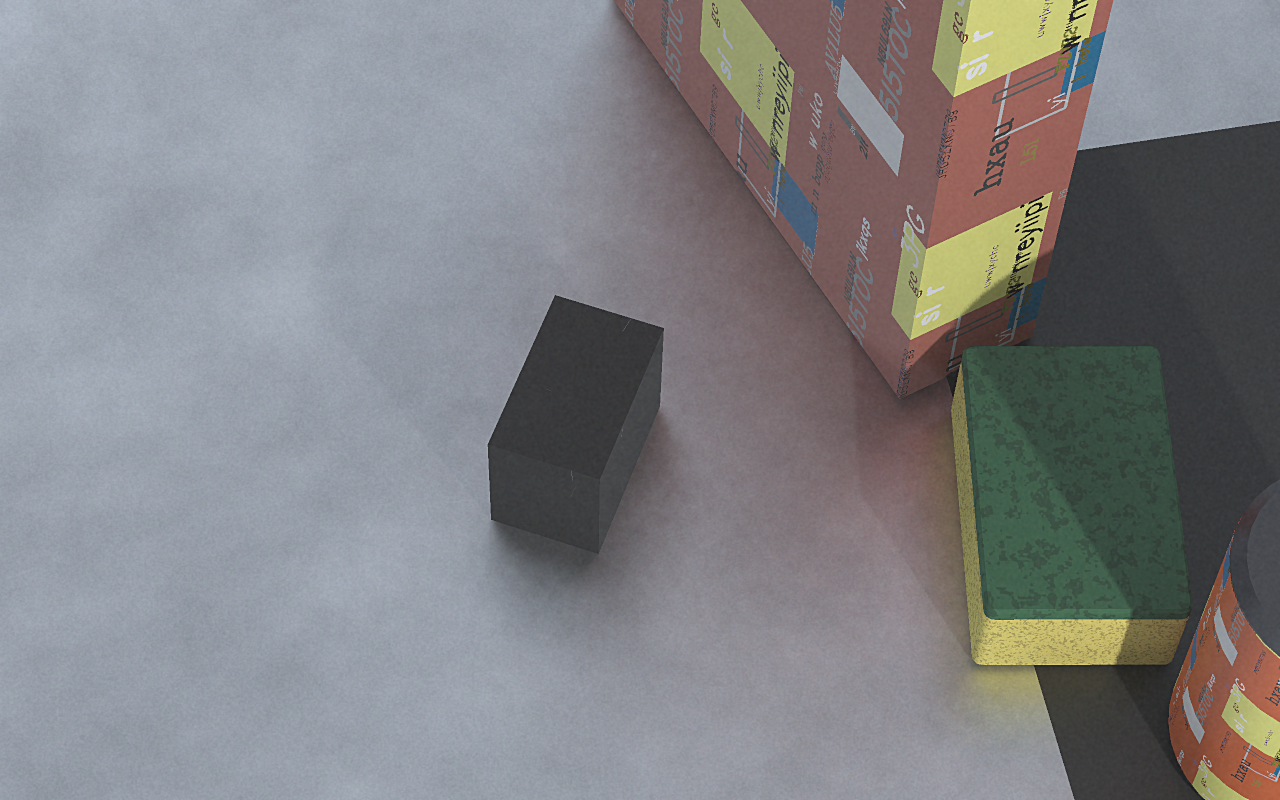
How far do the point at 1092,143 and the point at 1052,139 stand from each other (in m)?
0.154

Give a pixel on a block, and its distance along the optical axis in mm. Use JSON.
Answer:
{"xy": [575, 424], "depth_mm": 919}

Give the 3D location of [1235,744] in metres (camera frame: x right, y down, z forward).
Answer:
(0.178, 0.103, 0.863)

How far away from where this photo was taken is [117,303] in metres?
0.998

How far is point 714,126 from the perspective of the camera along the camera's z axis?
3.393 feet

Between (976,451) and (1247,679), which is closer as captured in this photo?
(1247,679)

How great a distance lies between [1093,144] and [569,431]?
247 millimetres

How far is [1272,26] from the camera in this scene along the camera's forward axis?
1076mm

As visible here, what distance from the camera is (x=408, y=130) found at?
3.416ft

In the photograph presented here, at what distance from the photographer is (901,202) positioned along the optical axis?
911mm

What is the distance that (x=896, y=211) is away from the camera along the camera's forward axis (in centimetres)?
91.8

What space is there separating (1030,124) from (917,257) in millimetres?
62

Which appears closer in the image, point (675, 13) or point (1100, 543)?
point (1100, 543)

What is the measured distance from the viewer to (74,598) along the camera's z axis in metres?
0.935

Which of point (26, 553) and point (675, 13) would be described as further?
point (675, 13)

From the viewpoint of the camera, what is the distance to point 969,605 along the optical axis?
3.063 ft

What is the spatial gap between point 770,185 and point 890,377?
8.3cm

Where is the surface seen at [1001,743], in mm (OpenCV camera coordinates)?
(114, 109, 914)
